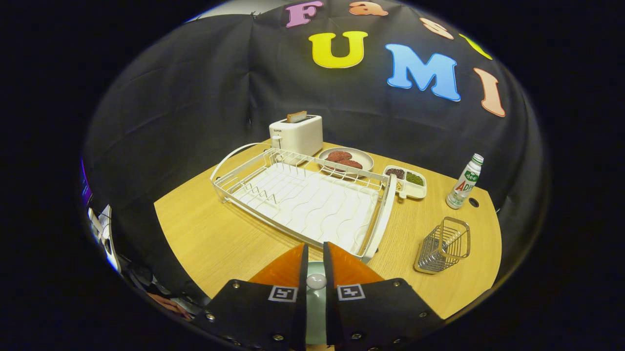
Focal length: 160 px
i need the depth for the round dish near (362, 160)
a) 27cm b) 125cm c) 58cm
c)
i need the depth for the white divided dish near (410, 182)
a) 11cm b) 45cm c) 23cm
b)
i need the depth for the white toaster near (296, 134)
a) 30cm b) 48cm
b)
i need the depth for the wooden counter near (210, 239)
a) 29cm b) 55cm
a)
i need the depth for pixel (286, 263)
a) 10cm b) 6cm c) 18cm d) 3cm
a)
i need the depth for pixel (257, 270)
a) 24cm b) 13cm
a)
